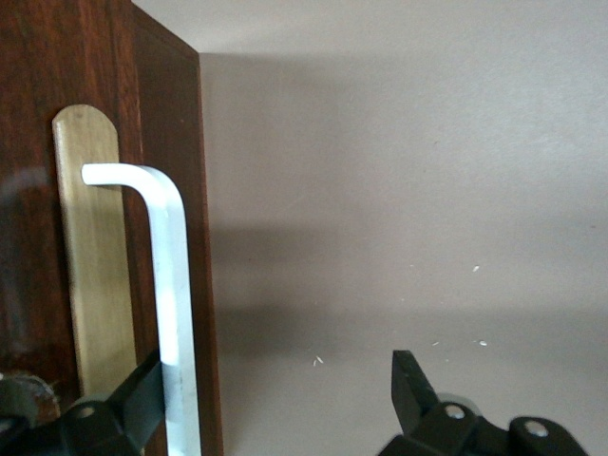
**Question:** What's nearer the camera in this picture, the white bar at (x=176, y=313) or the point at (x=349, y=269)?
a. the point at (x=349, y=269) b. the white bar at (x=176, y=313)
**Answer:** b

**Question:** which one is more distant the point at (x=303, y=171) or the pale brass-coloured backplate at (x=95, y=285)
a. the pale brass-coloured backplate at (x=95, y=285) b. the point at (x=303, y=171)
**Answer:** b

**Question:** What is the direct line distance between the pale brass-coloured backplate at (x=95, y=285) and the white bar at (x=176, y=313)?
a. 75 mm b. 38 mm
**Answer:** b

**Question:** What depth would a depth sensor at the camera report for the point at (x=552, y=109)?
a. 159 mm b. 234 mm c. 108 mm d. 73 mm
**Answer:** b

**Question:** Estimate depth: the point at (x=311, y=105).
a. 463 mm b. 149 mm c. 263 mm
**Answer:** c

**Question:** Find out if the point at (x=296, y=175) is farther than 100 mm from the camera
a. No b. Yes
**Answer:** b

